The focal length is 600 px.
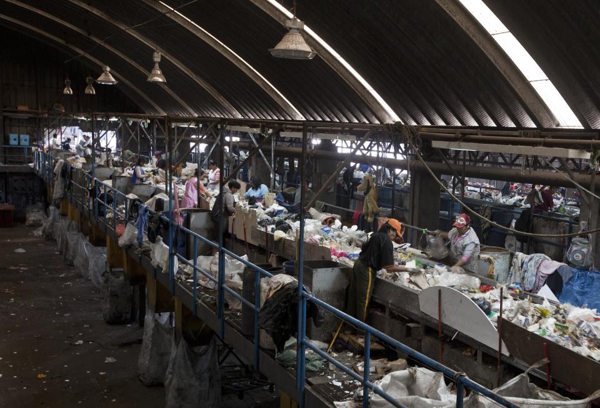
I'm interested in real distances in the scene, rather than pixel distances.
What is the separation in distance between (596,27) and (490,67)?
107 inches

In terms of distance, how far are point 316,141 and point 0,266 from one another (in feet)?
37.9

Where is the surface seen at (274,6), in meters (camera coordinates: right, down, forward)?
(-0.65, -5.08, 15.46)

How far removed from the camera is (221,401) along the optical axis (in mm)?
11445

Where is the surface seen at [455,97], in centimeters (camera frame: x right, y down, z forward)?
(345, -235, 1330)

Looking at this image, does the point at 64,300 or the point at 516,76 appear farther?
the point at 64,300

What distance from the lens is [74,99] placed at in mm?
35438

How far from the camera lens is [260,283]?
6.97 meters

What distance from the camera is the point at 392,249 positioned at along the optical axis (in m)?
7.38

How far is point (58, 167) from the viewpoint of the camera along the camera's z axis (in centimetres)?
1998

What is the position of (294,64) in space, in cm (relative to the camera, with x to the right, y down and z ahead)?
(-16, -415, 1783)

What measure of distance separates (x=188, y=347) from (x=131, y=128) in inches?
1073

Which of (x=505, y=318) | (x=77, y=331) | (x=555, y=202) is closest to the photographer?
(x=505, y=318)

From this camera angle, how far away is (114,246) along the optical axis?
47.0 ft

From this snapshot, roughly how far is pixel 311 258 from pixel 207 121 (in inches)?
110

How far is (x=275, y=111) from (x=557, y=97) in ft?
41.3

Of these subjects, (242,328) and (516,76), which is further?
(516,76)

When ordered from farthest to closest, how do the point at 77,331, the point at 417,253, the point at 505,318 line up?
the point at 77,331 → the point at 417,253 → the point at 505,318

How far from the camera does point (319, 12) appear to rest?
13992mm

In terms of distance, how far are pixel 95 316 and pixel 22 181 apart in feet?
54.6

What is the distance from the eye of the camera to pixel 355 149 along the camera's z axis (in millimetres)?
6070

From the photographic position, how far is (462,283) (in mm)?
7914

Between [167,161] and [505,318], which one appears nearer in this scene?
[505,318]
